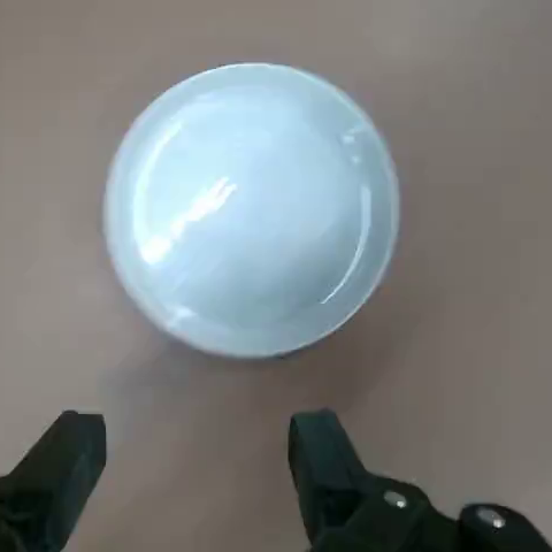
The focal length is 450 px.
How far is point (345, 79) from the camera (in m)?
0.295
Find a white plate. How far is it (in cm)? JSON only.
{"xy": [252, 207], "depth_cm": 30.0}
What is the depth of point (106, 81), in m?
0.292
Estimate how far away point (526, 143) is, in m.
0.300
